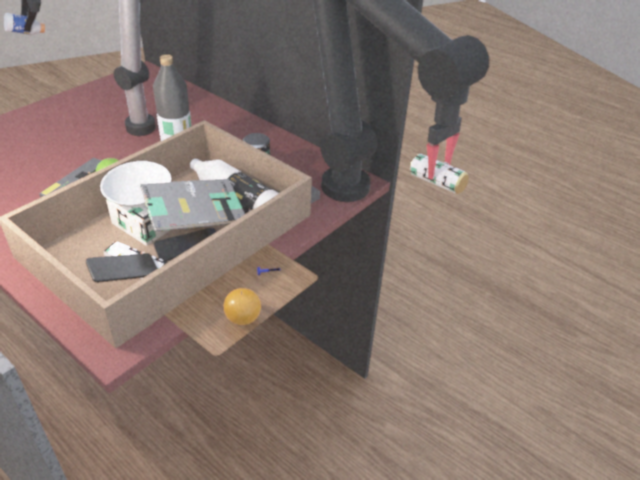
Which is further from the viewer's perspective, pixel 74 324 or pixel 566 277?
pixel 566 277

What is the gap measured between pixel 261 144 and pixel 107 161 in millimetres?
411

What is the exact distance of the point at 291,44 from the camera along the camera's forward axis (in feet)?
5.644

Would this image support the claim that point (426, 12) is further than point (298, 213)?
Yes

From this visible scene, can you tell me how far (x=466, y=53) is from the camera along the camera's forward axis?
123.1 cm

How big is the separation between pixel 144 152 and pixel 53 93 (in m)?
2.711

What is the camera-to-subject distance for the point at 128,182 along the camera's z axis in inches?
60.04

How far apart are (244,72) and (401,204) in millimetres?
1437

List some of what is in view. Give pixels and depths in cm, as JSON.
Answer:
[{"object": "can", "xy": [441, 174], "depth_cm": 139.3}, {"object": "bottle", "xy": [19, 24], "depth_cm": 188.5}]

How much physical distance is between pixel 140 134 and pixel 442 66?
1.006m

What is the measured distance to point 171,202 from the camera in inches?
55.66

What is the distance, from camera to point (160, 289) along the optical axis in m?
1.272

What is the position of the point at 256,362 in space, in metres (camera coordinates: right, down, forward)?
(-0.244, 0.471, 2.353)

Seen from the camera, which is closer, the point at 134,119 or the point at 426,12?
the point at 134,119

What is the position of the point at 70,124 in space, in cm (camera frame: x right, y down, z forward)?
(-77.4, -35.8, 189.6)

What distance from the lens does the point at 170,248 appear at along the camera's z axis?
1467 millimetres

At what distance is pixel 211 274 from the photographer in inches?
54.54

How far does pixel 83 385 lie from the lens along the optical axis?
2244 mm
